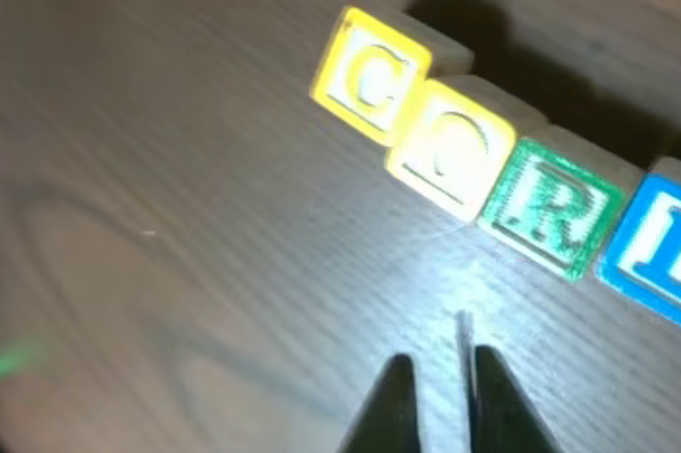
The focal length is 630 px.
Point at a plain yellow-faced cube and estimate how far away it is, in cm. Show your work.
Position in the image: (463, 120)
Edges: (409, 106), (502, 168)
Size in the image = √((502 − 409)² + (168 − 106)²) = 112 px
Physical size ≈ 3.0 cm
Depth = focal length × physical size ÷ size in the image = 630 × 3.0 ÷ 112 = 16.9 cm
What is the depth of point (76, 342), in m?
0.307
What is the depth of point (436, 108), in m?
0.167
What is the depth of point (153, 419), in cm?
29.0
